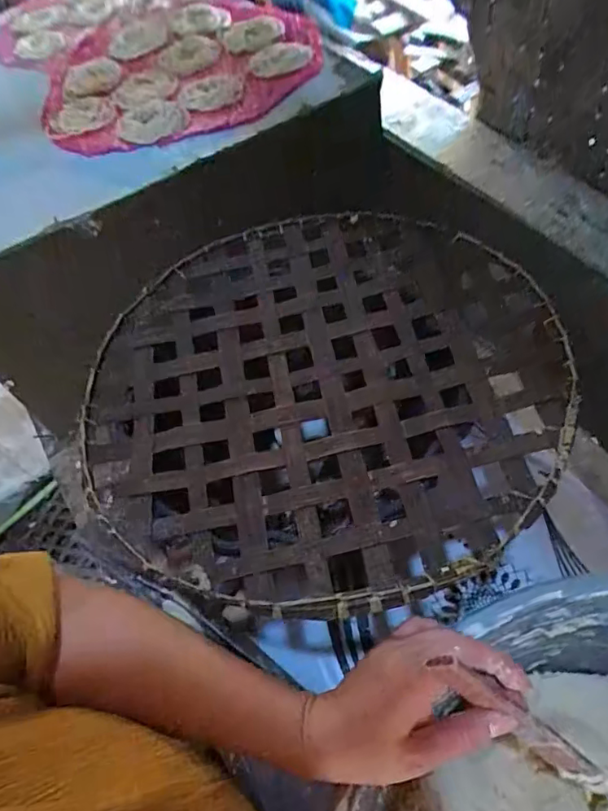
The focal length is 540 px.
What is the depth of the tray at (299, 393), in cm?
42.3
